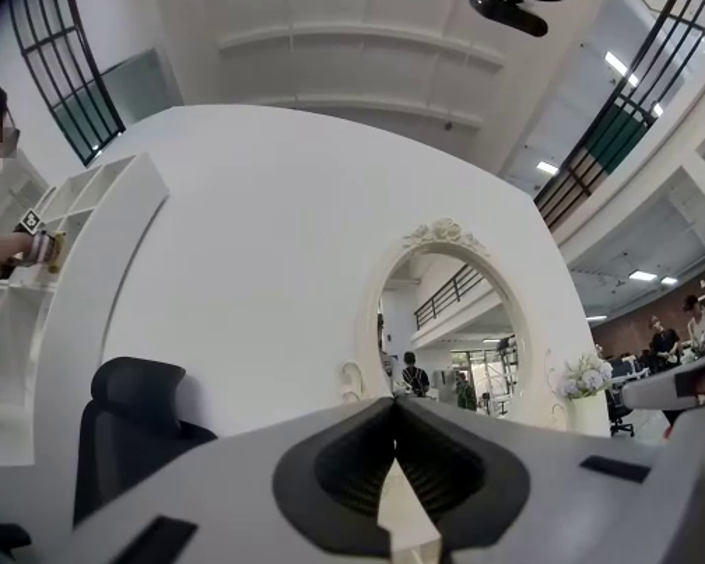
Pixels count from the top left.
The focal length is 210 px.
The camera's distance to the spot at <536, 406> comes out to 14.9 inches.
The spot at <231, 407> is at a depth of 18.3 inches.
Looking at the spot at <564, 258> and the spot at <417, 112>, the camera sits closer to the spot at <564, 258>.
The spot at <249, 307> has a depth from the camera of 23.5 inches.
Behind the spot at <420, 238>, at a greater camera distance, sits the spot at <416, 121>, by 124.2 inches.
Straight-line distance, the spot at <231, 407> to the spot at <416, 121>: 205.3 inches.
